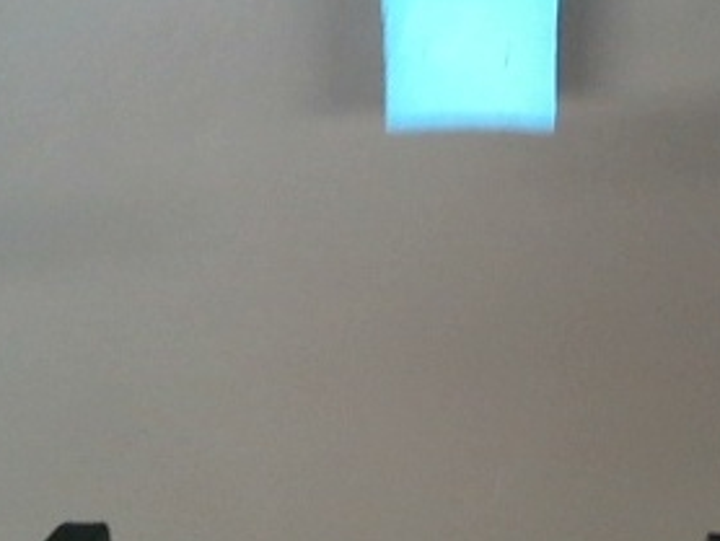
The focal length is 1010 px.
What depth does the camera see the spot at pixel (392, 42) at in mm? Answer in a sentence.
That's 344 mm.
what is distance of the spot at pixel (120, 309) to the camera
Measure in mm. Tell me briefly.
459 mm.
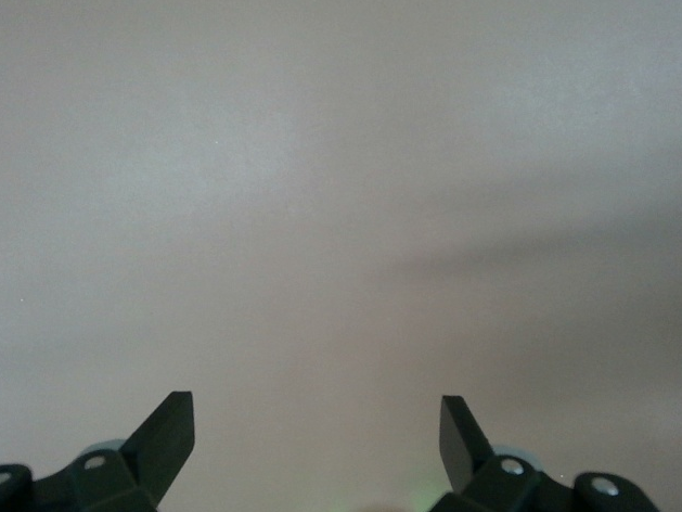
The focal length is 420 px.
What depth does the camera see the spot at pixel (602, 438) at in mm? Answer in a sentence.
That's 629 mm.
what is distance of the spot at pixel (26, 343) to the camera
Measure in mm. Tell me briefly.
632 mm.
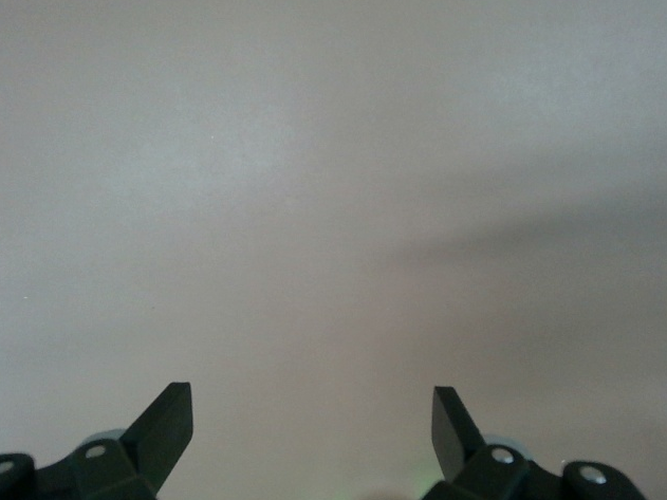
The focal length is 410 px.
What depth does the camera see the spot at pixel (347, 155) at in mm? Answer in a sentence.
That's 555 mm.
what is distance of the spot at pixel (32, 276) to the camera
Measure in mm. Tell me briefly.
608 mm.
